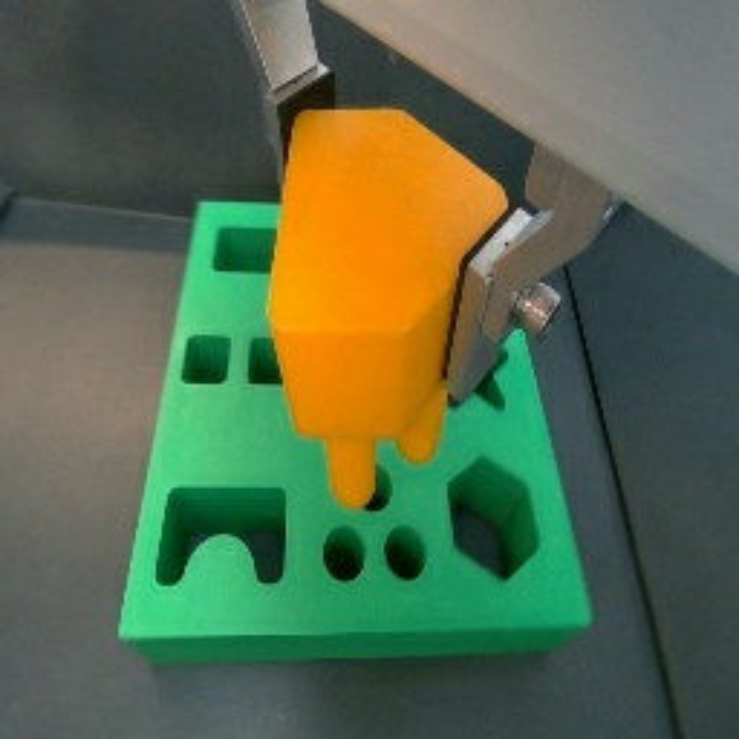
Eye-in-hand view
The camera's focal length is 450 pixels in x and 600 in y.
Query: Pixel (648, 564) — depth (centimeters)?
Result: 28.5 centimeters
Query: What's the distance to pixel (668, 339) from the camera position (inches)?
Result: 12.7 inches
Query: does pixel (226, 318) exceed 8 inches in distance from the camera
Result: yes
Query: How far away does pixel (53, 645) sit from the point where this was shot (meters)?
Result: 0.242 meters
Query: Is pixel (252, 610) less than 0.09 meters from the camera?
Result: no
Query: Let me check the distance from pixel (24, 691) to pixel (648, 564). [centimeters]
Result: 36.3 centimeters
